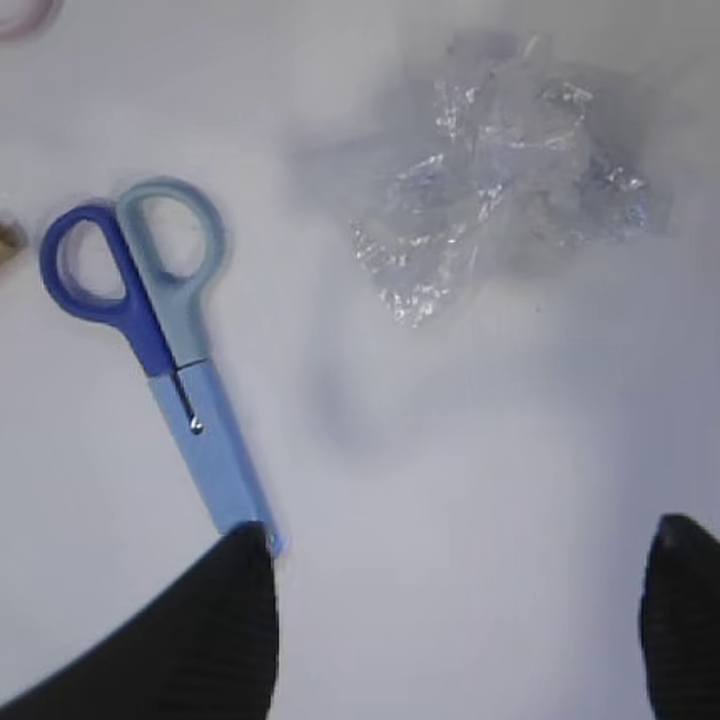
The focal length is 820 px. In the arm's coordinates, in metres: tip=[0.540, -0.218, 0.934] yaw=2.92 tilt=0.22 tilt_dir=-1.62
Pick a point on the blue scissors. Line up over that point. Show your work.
Blue scissors: at (159, 334)
Where the gripper would land: (464, 358)
Offset right in the picture: about -0.093 m
Offset up in the picture: about 0.007 m
Picture right, in the arm's axes = (cos(yaw), sin(yaw)) = (cos(2.92), sin(2.92)) = (-0.976, 0.220)
Picture up, in the arm's axes = (-sin(yaw), cos(yaw)) = (-0.220, -0.976)
Move = offset right * picture right + offset up * picture up = -0.093 * (-0.976, 0.220) + 0.007 * (-0.220, -0.976) = (0.089, -0.027) m
New position = tip + move = (0.540, -0.218) + (0.089, -0.027) = (0.629, -0.245) m
Distance to move = sqrt(0.089^2 + (-0.027)^2) = 0.093 m
Lined up before moving (within 0.02 m)? 0.093 >= 0.02, so no
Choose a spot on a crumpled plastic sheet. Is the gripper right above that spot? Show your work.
Crumpled plastic sheet: at (496, 166)
Where the gripper would land: (464, 358)
Offset right in the picture: about 0.009 m
Offset up in the picture: about 0.058 m
Picture right, in the arm's axes = (cos(yaw), sin(yaw)) = (cos(2.92), sin(2.92)) = (-0.976, 0.220)
Picture up, in the arm's axes = (-sin(yaw), cos(yaw)) = (-0.220, -0.976)
Move = offset right * picture right + offset up * picture up = 0.009 * (-0.976, 0.220) + 0.058 * (-0.220, -0.976) = (-0.022, -0.055) m
New position = tip + move = (0.540, -0.218) + (-0.022, -0.055) = (0.518, -0.273) m
Distance to move = sqrt((-0.022)^2 + (-0.055)^2) = 0.059 m
Lined up (within 0.02 m)? 0.059 >= 0.02, so no
